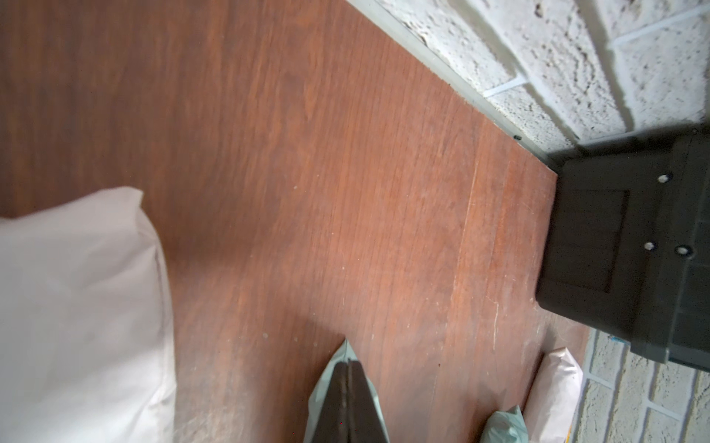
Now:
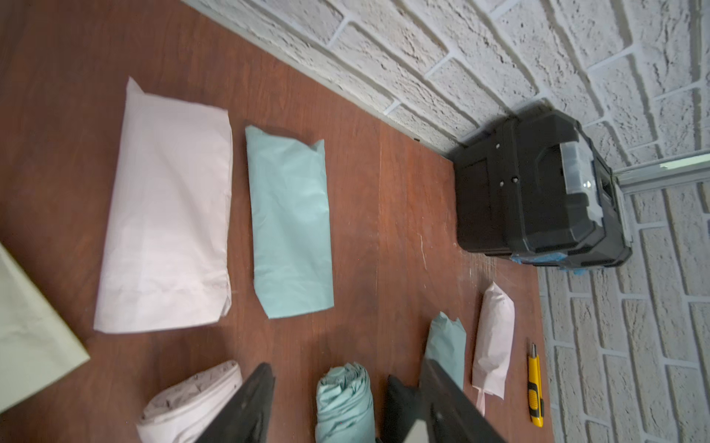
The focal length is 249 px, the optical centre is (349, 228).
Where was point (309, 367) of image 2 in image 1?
out of view
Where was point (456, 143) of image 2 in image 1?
[572, 145]
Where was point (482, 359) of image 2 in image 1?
[530, 442]
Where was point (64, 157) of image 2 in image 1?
out of view
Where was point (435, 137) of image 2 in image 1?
[546, 134]
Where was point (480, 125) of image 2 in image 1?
[636, 129]
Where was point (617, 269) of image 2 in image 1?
out of view
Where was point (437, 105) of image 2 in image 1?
[590, 94]
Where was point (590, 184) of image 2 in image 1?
out of view
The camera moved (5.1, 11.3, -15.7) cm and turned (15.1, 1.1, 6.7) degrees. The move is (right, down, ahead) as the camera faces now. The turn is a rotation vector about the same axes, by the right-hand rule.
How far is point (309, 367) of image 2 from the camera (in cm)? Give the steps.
In image 1: out of view, so can't triangulate
Depth ≈ 26.4 cm
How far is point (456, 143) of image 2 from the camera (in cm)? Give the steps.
In image 1: (572, 145)
Lens distortion: small
Corrected for the turn = (572, 145) rotated by (-15.1, -1.1, -6.7) degrees = (544, 191)
Disparity in x = 544 - 456 = 88 px
Pixels from centre = 544 - 349 = 195 px
Depth = (focal length · move right - pixels from centre · move ahead) / disparity = (249 · 5.1 - 195 · (-15.7)) / 88 = (1269.9 - (-3061.5)) / 88 = 4331.4 / 88 = 49.2 cm
